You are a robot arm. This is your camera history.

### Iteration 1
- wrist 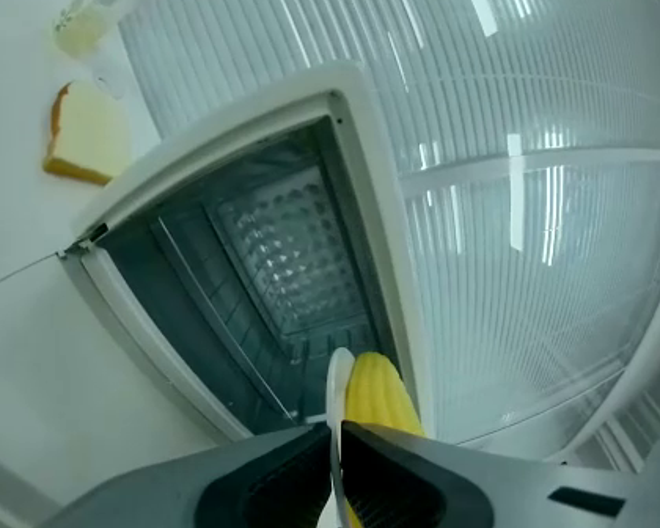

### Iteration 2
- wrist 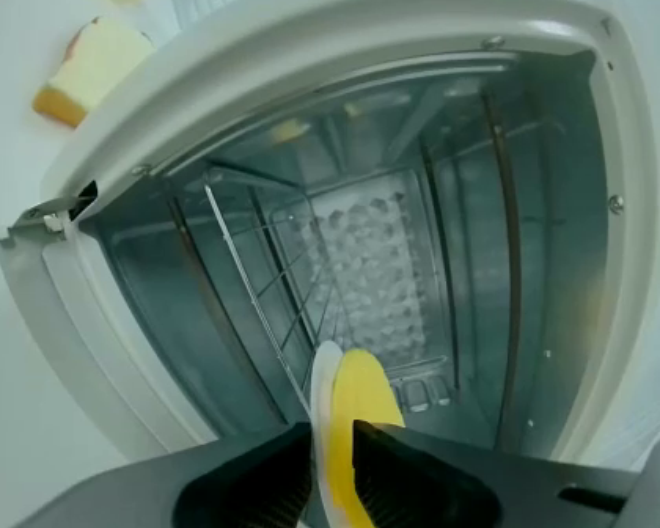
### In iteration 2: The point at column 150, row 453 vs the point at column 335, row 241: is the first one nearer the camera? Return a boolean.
True

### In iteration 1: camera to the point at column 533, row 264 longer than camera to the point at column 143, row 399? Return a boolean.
True

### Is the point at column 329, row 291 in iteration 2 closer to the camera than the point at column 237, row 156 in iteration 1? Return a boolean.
False

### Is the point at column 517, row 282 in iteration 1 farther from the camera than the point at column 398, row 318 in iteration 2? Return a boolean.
True

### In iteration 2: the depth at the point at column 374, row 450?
Approximately 6.8 cm

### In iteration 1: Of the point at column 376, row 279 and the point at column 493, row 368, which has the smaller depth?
The point at column 376, row 279

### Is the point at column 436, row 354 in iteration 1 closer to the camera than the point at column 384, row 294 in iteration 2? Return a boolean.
False

